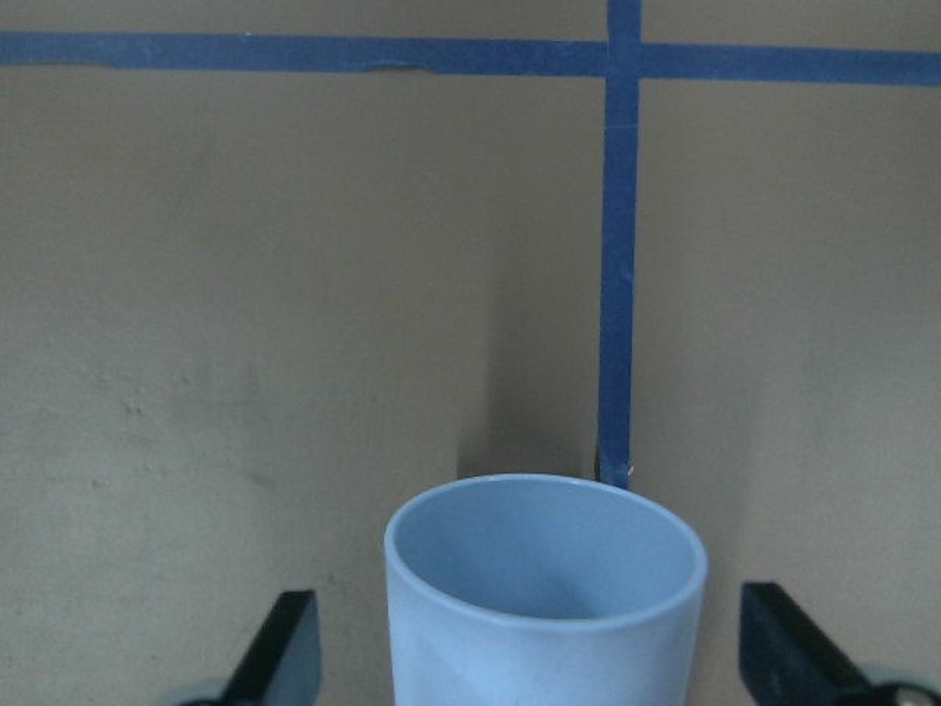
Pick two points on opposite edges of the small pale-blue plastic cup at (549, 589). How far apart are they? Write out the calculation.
Actual size: about 7.2 cm
Endpoints: (387, 589), (702, 589)
Size in pixels = 702 - 387 = 315 px
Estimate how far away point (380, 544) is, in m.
0.209
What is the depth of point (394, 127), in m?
0.194
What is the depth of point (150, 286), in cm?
19.7
